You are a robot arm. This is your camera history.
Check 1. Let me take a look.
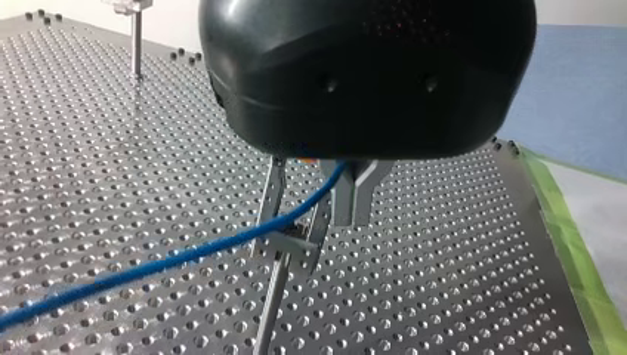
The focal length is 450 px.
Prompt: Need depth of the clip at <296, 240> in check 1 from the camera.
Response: 200 mm

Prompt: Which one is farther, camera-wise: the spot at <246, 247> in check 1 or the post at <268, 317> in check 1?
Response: the spot at <246, 247> in check 1

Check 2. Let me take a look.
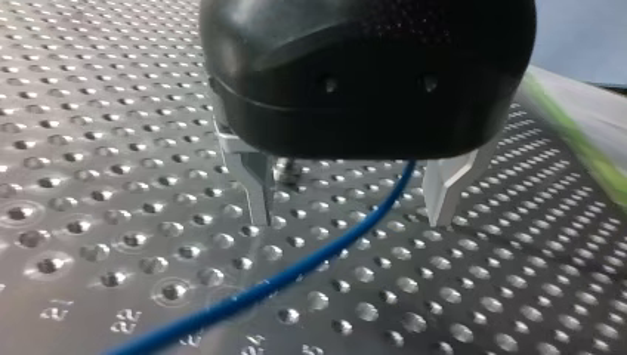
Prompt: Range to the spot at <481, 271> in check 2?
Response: 217 mm

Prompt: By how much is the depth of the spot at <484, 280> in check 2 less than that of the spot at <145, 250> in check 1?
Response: 133 mm

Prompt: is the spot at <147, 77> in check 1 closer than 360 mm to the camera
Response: nope

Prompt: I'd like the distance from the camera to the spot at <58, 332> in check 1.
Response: 273 mm

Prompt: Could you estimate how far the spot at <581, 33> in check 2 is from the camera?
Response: 805 mm

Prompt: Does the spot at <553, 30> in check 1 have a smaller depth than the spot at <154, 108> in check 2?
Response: nope

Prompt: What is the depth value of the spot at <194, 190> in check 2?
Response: 199 mm

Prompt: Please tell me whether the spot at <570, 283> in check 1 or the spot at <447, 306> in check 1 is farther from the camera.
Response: the spot at <570, 283> in check 1

